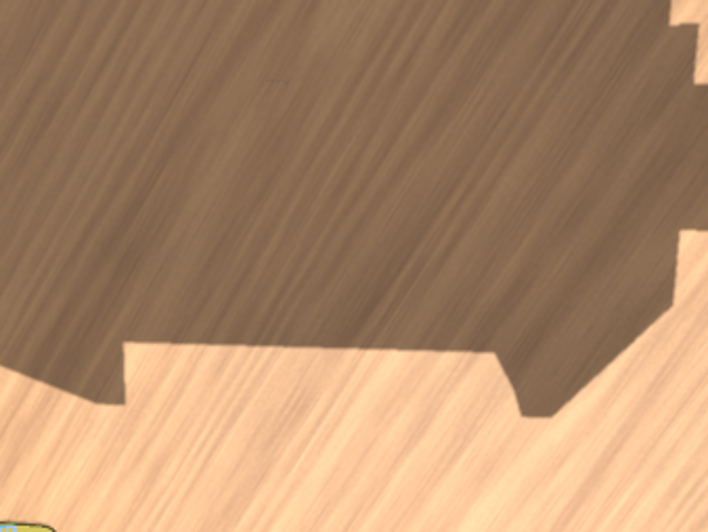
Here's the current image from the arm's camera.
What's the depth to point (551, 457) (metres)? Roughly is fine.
0.15
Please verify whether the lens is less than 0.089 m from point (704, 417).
no
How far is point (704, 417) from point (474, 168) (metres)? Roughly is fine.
0.06
